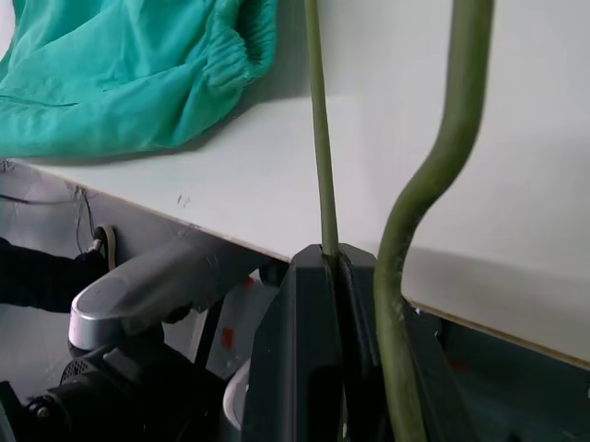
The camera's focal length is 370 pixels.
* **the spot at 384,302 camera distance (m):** 0.059
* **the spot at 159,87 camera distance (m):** 0.186
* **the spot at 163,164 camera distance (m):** 0.202
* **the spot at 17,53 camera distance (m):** 0.299
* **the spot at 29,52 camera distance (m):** 0.276
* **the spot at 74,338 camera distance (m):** 0.378
